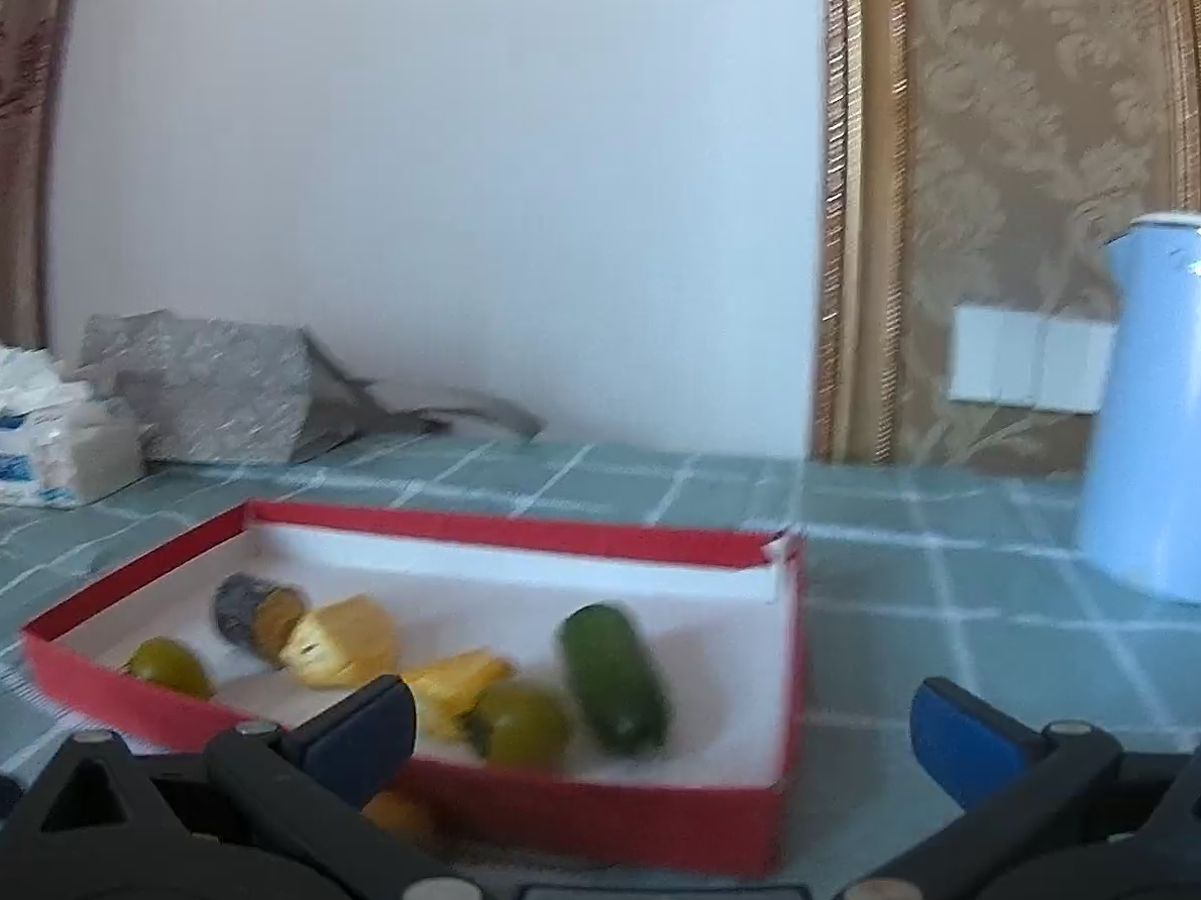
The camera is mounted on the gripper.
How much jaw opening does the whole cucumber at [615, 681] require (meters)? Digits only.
0.031
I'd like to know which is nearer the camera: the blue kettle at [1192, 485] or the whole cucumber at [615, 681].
whole cucumber
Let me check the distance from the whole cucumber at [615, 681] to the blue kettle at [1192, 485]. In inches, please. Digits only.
14.2
